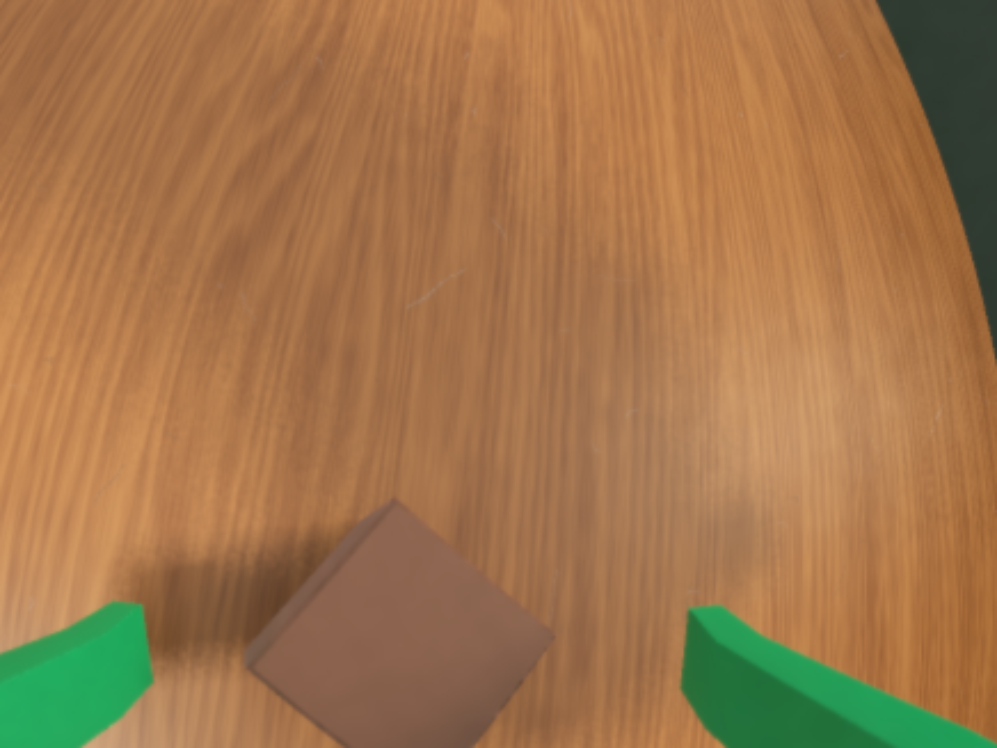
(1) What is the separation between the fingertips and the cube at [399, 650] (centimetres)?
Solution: 0.3 cm
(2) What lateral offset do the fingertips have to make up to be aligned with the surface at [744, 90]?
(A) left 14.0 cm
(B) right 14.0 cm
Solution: (B) right 14.0 cm
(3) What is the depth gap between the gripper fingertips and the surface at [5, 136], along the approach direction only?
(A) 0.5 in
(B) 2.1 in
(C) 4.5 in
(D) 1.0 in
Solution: (B) 2.1 in
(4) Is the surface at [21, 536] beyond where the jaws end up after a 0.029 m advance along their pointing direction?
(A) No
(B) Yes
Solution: (A) No
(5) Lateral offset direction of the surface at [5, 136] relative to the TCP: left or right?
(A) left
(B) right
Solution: (A) left
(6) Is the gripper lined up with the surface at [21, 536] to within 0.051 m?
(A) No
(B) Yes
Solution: (A) No
